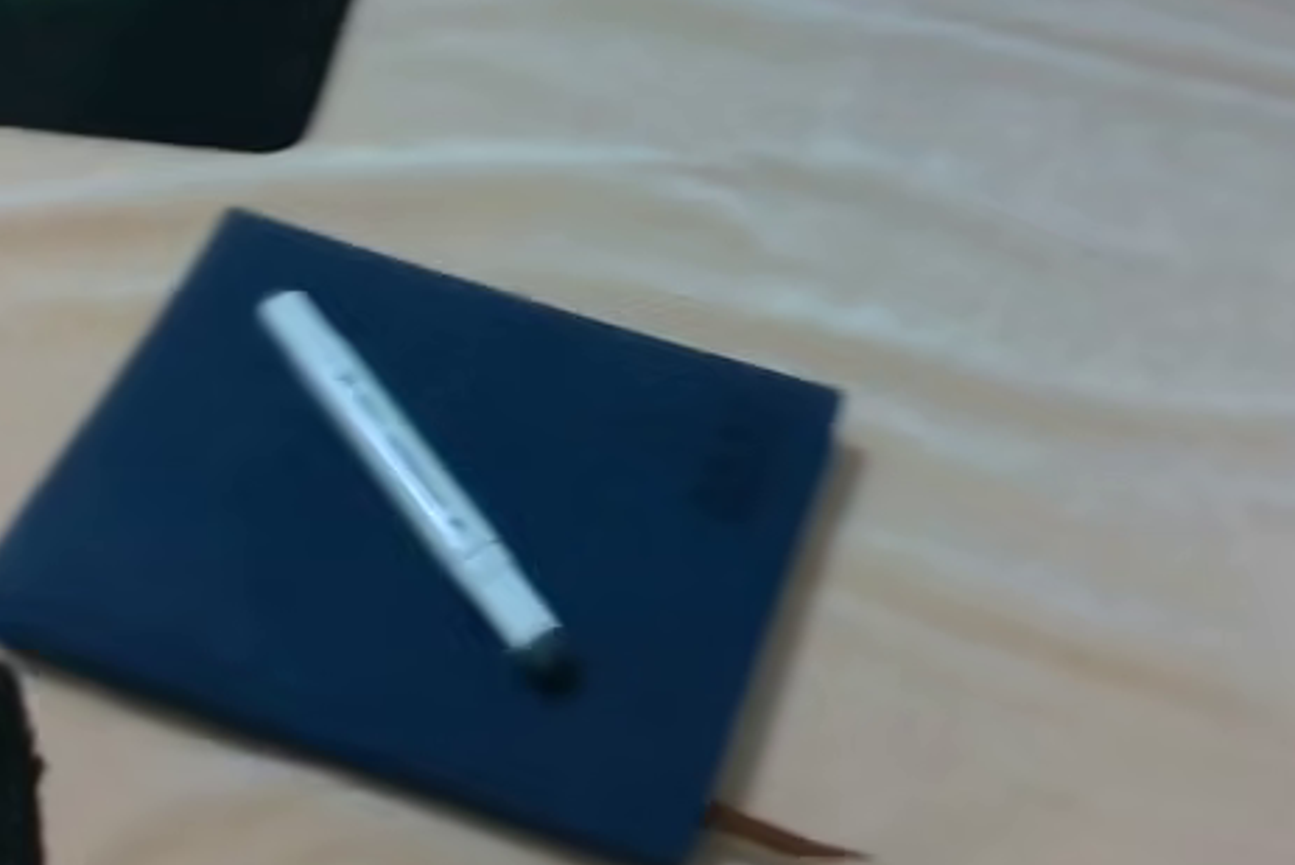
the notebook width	207 millimeters
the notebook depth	473 millimeters
